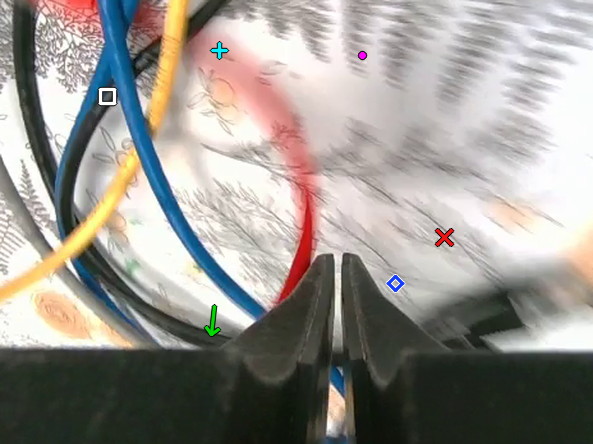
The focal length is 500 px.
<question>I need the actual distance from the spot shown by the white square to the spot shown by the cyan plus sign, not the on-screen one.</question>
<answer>4.9 centimetres</answer>
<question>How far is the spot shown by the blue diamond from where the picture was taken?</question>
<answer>20.0 centimetres</answer>
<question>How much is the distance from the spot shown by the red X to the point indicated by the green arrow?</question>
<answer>13.3 centimetres</answer>
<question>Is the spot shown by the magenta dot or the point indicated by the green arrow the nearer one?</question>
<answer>the spot shown by the magenta dot</answer>
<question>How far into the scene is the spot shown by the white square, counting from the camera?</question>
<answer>18.9 centimetres</answer>
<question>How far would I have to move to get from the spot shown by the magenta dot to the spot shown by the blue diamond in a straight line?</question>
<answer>9.2 centimetres</answer>
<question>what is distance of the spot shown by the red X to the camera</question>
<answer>17.9 centimetres</answer>
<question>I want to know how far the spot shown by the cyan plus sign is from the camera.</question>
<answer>17.0 centimetres</answer>
